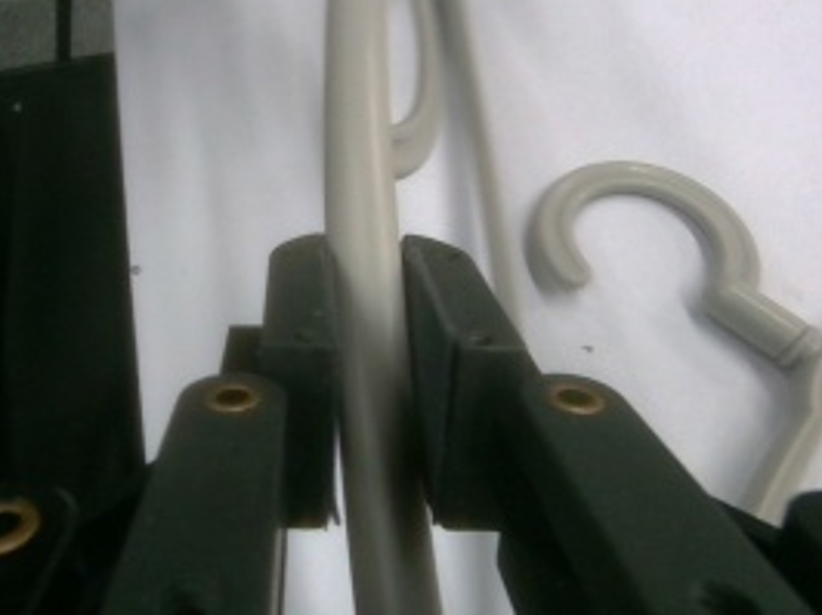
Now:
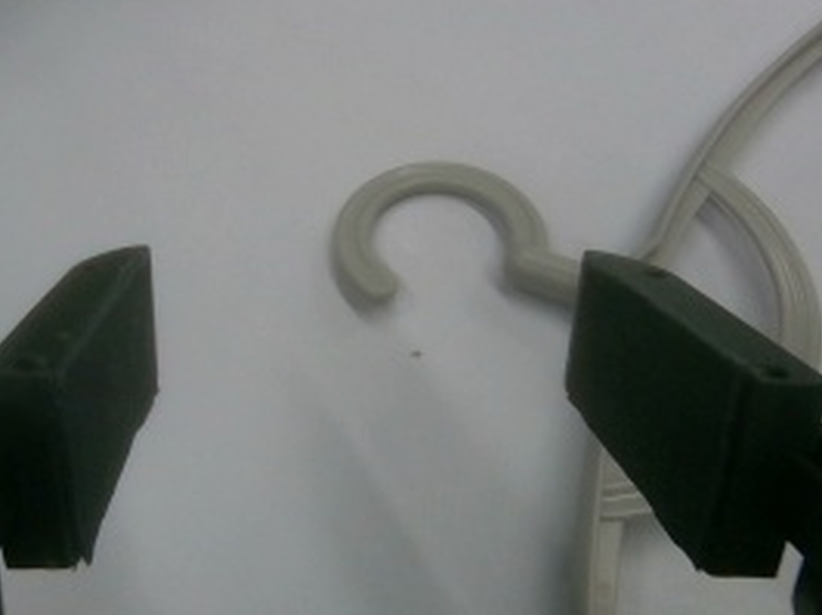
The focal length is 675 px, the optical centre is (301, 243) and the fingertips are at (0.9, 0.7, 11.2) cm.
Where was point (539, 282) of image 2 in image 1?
[737, 319]
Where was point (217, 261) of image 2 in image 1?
[415, 198]
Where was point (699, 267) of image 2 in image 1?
out of view
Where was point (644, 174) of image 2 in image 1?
out of view
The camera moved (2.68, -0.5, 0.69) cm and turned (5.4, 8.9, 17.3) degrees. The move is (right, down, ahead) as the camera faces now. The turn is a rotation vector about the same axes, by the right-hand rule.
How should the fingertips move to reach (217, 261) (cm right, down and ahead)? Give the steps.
In image 1: (415, 198)
Lens distortion: small
Without the rotation = (415, 198) rotated by (-5.4, -8.9, -17.3) degrees = (302, 245)
Disparity in x = 302 - 217 = 85 px
Pixels from centre = 302 - 301 = 1 px
Depth = (focal length · move right - pixels from centre · move ahead) / disparity = (675 · 2.68 - 1 · 0.69) / 85 = (1809 - 0.69) / 85 = 1808.31 / 85 = 21.3 cm
Right of the camera = (x - centre x) · depth / focal length = (217 - 301) · 21.3 / 675 = -2.7 cm
Down from the camera = (y - centre y) · depth / focal length = (261 - 243) · 21.3 / 675 = 0.6 cm
From the fingertips = (right, down, depth) - fingertips = (-2.7, 0.6, 21.3) - (0.9, 0.7, 11.2) = (-3.6, -0.1, 10.1) cm
Between the fingers? no
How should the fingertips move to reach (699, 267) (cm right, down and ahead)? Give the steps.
In image 1: out of view, so can't triangulate
Depth by eye ≈ 20.0 cm
Right of the camera = (x - centre x) · depth / focal length = (699 - 301) · 20.0 / 675 = 11.8 cm
Down from the camera = (y - centre y) · depth / focal length = (267 - 243) · 20.0 / 675 = 0.7 cm
From the fingertips = (right, down, depth) - fingertips = (11.8, 0.7, 20.0) - (0.9, 0.7, 11.2) = (10.9, 0.0, 8.8) cm
Between the fingers? no
